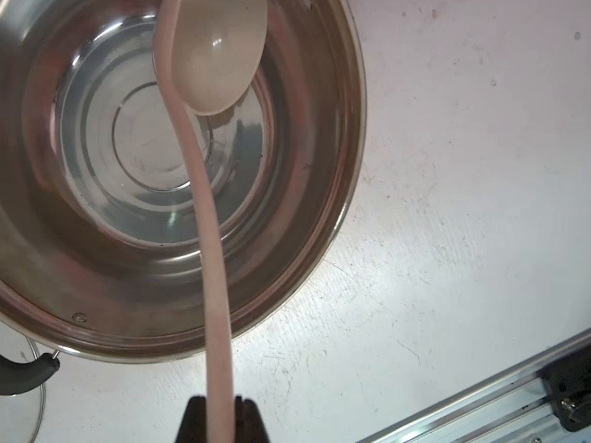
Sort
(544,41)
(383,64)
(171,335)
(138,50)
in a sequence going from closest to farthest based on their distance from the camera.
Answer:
(171,335), (138,50), (383,64), (544,41)

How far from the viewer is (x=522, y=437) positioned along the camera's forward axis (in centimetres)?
41.3

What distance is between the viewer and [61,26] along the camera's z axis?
0.730 feet

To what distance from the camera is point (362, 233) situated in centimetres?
35.0

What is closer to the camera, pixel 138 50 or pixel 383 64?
pixel 138 50

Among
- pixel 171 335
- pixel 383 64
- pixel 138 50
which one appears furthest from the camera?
pixel 383 64

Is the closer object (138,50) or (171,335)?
(171,335)

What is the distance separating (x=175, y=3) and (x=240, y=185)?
15.9 cm

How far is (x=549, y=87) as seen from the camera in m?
0.365

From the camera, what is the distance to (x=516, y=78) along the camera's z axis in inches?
14.05

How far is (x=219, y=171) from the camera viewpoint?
0.313 metres

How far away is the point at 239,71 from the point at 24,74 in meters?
0.159

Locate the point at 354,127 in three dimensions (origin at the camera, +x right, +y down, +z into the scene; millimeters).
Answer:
(32, -52, 217)

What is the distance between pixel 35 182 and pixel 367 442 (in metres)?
0.398

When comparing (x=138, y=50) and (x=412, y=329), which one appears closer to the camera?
(x=138, y=50)

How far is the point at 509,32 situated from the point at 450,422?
0.354m

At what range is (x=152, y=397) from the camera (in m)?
0.329

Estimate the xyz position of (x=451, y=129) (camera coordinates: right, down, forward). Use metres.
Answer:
(0.136, -0.078, 0.352)

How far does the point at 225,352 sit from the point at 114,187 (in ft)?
0.822

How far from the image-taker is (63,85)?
0.255m

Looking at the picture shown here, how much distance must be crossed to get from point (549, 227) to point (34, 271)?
452mm

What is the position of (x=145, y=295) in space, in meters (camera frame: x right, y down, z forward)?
(-0.113, 0.052, 0.244)

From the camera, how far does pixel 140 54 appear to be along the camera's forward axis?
0.274 metres
